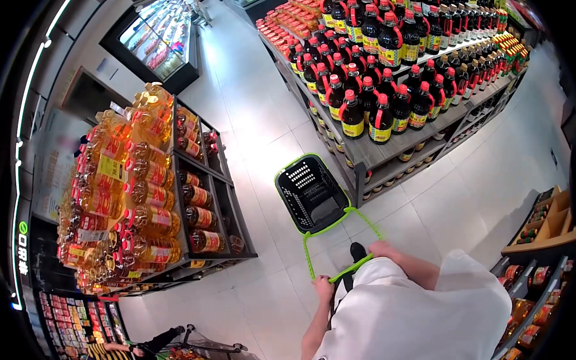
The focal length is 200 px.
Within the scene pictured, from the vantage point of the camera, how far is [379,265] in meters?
0.509

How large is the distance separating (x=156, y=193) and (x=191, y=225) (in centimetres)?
36.1

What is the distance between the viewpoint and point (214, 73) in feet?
11.161

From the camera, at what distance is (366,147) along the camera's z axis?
0.810 m

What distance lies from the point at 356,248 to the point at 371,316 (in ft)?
4.012

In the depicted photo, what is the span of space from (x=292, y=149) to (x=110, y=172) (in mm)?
1632

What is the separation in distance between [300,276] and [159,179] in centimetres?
133.2

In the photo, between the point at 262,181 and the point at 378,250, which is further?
the point at 262,181

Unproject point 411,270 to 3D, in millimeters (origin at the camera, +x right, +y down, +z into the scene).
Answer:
(364, 265, 445)

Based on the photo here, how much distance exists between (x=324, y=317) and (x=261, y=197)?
57.94 inches

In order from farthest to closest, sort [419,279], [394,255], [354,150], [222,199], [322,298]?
[222,199]
[354,150]
[322,298]
[394,255]
[419,279]

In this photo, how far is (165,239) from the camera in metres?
0.928

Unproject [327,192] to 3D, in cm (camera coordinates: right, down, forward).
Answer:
(33.2, 10.9, 162.0)

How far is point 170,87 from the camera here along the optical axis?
2.992 m

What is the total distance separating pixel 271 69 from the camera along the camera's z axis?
102.59 inches

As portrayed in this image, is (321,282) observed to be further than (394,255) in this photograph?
Yes

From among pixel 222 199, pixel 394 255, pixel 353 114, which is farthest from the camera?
pixel 222 199

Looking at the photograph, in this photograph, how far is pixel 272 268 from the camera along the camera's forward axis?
5.264 feet

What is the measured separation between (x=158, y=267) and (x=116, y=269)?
1.066ft

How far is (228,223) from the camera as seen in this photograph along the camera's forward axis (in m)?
1.642

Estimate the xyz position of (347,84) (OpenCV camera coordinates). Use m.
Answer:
(0.266, -0.425, 0.768)

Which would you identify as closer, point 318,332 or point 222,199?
point 318,332

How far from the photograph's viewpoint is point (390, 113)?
2.135 ft
